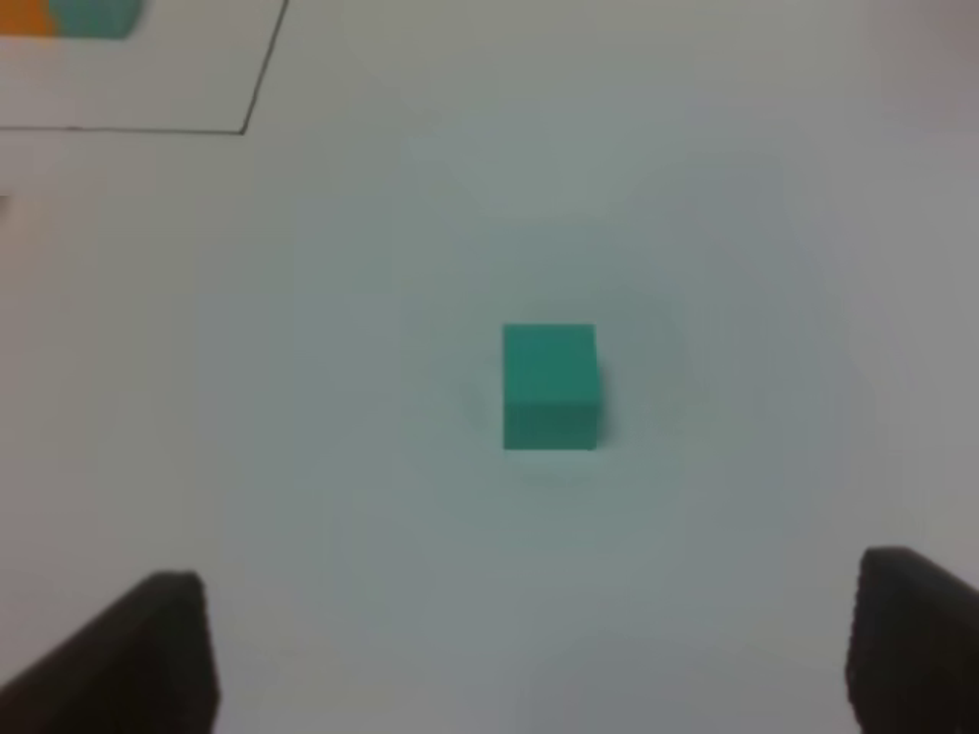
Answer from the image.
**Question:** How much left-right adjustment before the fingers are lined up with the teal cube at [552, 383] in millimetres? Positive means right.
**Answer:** 30

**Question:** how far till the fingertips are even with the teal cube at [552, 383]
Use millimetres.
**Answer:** 253

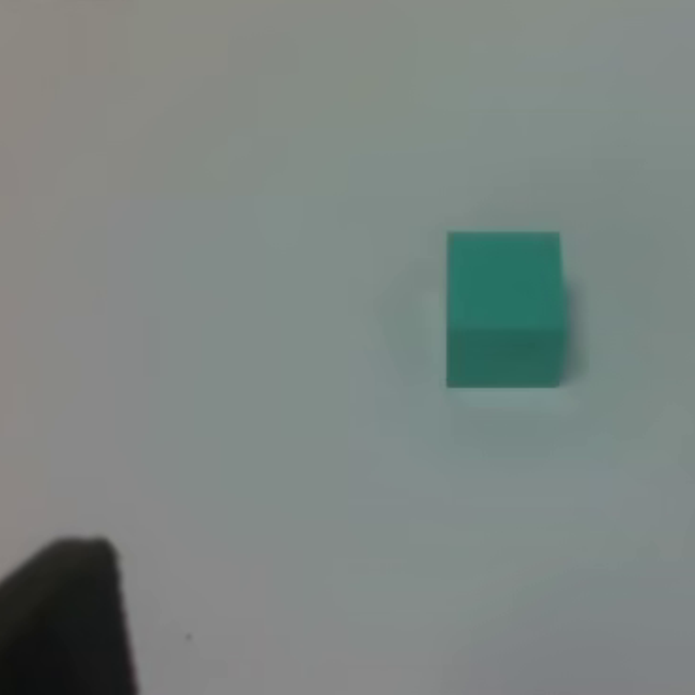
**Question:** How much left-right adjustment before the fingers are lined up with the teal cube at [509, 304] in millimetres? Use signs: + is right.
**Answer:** 18

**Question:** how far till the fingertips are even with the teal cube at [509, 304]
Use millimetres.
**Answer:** 255

